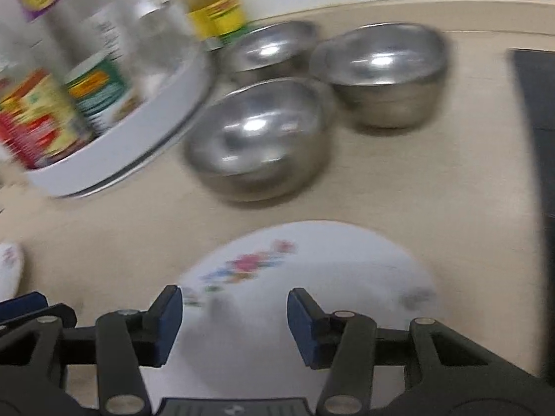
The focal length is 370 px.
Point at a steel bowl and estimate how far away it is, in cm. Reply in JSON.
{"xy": [255, 145], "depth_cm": 28.6}
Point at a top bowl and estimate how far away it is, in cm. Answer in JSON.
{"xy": [261, 46], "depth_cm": 38.7}
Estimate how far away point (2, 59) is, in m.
0.293
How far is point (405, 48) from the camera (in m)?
0.262
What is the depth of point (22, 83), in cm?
30.7
